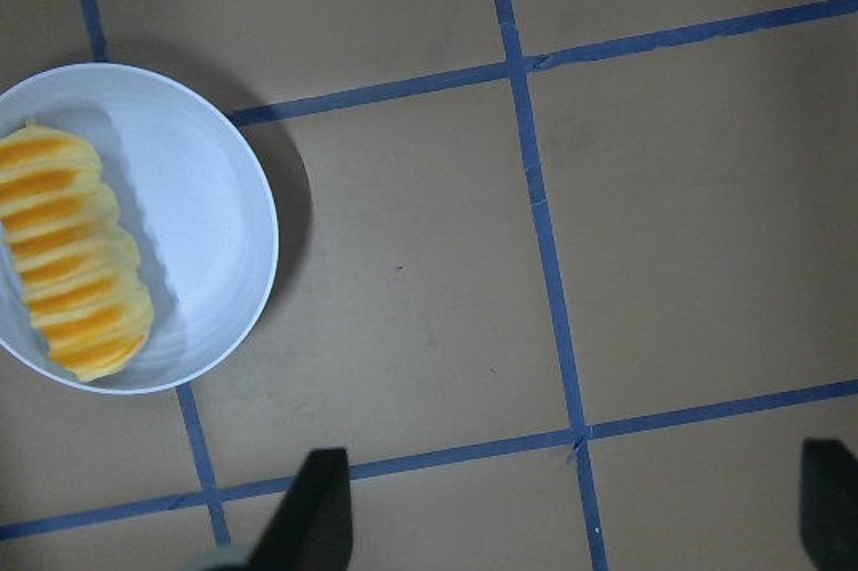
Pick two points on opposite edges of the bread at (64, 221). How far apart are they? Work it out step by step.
Actual span ~ 15.3 cm
Edges: (35, 123), (109, 375)
Span in the image = sqrt((109 - 35)**2 + (375 - 123)**2) = 263 px
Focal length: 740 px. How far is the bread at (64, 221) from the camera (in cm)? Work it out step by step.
Depth = focal length * actual span / span in the image = 740 * 15.3 / 263 = 43.0 cm
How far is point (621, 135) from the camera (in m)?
0.46
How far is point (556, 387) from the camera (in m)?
0.48
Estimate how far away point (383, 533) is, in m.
0.49
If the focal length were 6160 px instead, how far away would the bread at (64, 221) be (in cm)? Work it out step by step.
Depth = focal length * actual span / span in the image = 6160 * 15.3 / 263 = 358.4 cm
